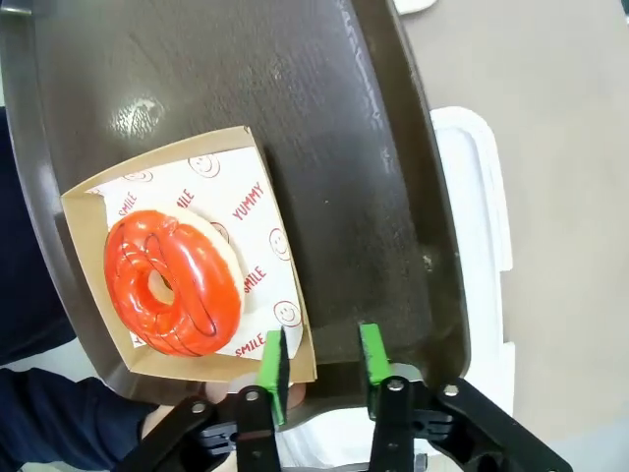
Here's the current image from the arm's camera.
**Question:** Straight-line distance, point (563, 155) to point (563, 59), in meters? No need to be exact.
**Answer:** 0.11 meters

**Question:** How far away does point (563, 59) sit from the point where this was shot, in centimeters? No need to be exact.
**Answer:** 29 centimeters

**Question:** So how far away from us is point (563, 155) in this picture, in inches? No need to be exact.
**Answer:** 13 inches

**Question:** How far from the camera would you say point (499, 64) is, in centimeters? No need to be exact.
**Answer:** 31 centimeters

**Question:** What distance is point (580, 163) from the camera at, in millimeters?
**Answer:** 317 millimeters

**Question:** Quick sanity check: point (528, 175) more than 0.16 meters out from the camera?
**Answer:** yes

